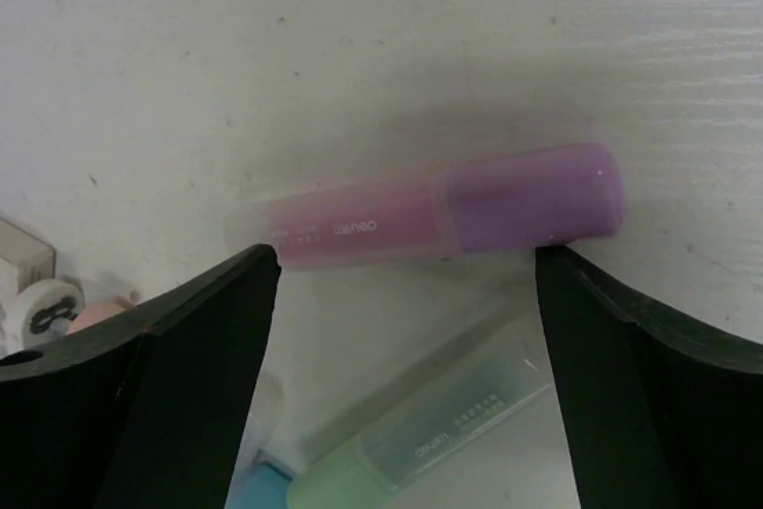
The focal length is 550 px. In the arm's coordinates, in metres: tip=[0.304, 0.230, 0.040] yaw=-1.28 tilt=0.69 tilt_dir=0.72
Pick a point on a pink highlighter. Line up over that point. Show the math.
Pink highlighter: at (436, 211)
Going straight down, the gripper lands at: (408, 250)
Error right in the picture ≈ 0.009 m
Error up in the picture ≈ 0.012 m
Picture right, in the arm's axes = (cos(yaw), sin(yaw)) = (cos(-1.28), sin(-1.28)) = (0.287, -0.958)
Picture up, in the arm's axes = (-sin(yaw), cos(yaw)) = (0.958, 0.287)
Move = error right × picture right + error up × picture up = 0.009 × (0.287, -0.958) + 0.012 × (0.958, 0.287) = (0.014, -0.005) m
Target = tip + move = (0.304, 0.230) + (0.014, -0.005) = (0.318, 0.225) m
Length of the move = √(0.014² + (-0.005)²) = 0.015 m
Lined up before moving (within 0.02 m)? 0.015 < 0.02, so yes
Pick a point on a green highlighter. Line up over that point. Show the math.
Green highlighter: at (422, 442)
Going straight down, the gripper lands at: (408, 250)
Error right in the picture ≈ 0.003 m
Error up in the picture ≈ -0.062 m
Picture right, in the arm's axes = (cos(yaw), sin(yaw)) = (cos(-1.28), sin(-1.28)) = (0.287, -0.958)
Picture up, in the arm's axes = (-sin(yaw), cos(yaw)) = (0.958, 0.287)
Move = error right × picture right + error up × picture up = 0.003 × (0.287, -0.958) + (-0.062) × (0.958, 0.287) = (-0.059, -0.021) m
Target = tip + move = (0.304, 0.230) + (-0.059, -0.021) = (0.245, 0.209) m
Length of the move = √((-0.059)² + (-0.021)²) = 0.063 m
Lined up before moving (within 0.02 m)? 0.063 ≥ 0.02, so no
